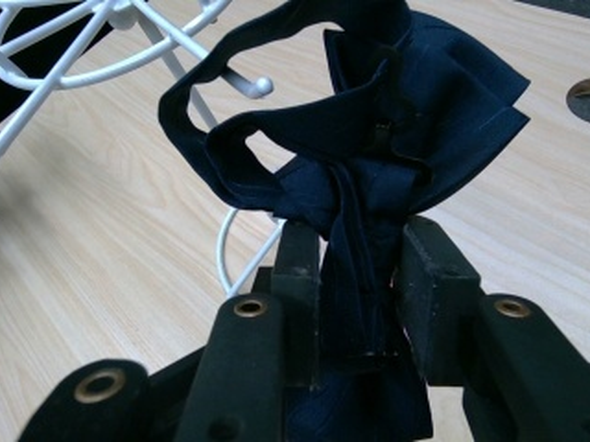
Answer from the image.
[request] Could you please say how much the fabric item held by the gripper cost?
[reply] Sorry, the photo can't show its price.
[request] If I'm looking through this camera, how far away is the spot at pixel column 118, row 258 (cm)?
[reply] around 35.6 centimetres
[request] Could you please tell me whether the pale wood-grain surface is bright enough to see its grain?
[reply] Yes, the surface is lit well enough for its grain to be visible.
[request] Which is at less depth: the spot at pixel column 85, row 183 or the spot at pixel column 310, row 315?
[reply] the spot at pixel column 310, row 315
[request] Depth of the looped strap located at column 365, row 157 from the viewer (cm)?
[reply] around 9.3 centimetres
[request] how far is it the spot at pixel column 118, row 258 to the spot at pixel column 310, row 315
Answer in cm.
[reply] around 32.0 centimetres
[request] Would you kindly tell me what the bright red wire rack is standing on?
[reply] The wire rack is actually white, and it appears to be on a pale wood-grain surface.
